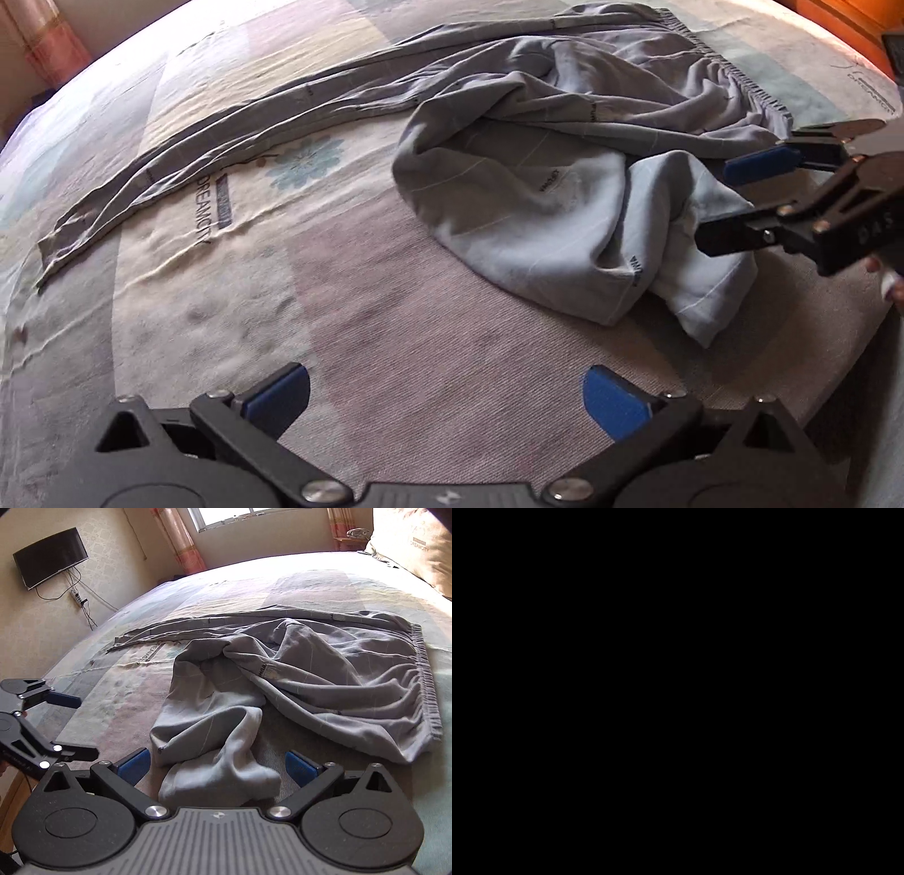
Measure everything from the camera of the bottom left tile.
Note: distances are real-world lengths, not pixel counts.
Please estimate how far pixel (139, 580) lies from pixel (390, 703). Best guess: 9.0 feet.
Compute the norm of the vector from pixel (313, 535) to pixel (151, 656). roughly 7.6 feet
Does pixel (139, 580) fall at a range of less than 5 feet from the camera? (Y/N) N
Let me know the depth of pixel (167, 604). I'd say 2.6 feet.
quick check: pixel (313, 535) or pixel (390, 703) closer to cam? Closer: pixel (390, 703)
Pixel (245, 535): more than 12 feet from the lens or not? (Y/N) N
